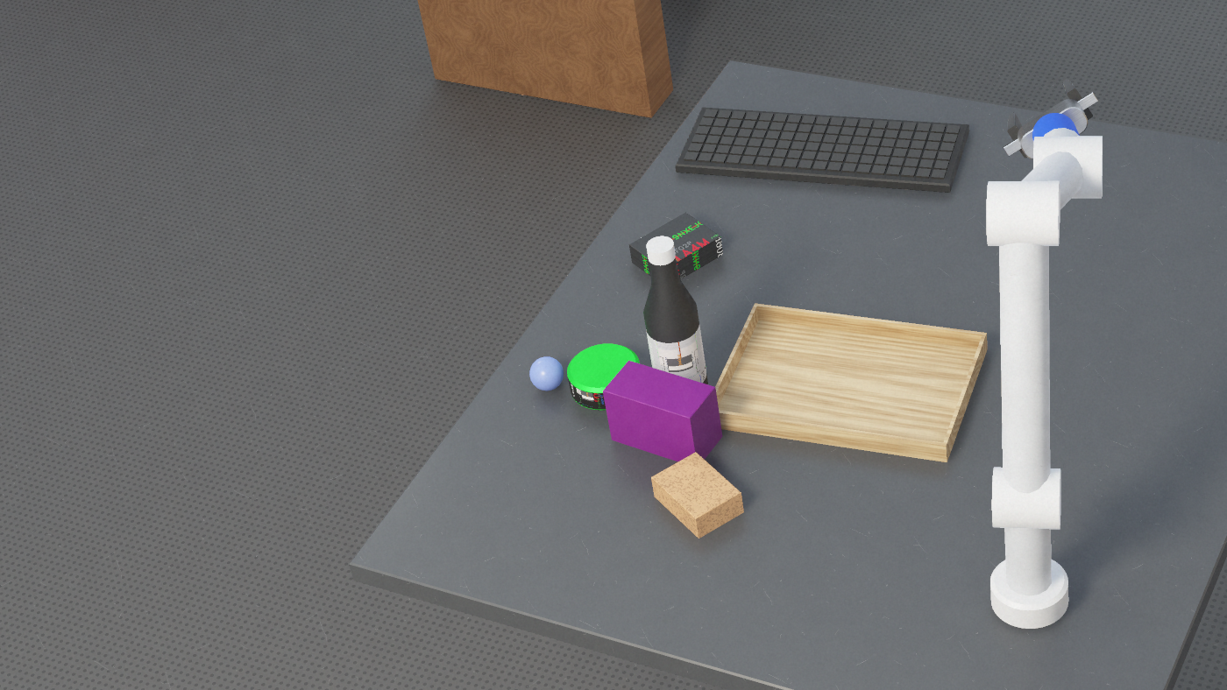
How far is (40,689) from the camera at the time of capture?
11.651 feet

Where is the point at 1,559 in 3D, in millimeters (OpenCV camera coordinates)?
(-996, 350, 3782)

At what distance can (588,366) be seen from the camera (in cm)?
269.1

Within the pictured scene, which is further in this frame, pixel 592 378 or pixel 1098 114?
pixel 1098 114

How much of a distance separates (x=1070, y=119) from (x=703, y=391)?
0.504m

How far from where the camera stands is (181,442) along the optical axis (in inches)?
155.21

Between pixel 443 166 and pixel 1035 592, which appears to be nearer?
pixel 1035 592

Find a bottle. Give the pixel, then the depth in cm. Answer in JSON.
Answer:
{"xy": [672, 317], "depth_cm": 256.0}

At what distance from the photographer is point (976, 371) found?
8.633 ft

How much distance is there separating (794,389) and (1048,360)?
1.665 ft

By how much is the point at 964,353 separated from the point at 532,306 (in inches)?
60.13

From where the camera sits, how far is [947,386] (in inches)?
103.53

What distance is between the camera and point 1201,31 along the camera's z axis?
4448 millimetres

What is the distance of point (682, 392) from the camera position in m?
2.571

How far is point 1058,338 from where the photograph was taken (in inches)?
105.14

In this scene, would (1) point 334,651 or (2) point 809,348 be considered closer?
(2) point 809,348

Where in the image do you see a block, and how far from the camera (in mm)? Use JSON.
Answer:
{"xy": [662, 412], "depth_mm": 2559}

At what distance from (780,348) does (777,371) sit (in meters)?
0.040

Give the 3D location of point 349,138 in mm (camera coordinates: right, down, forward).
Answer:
(-519, -405, 4564)
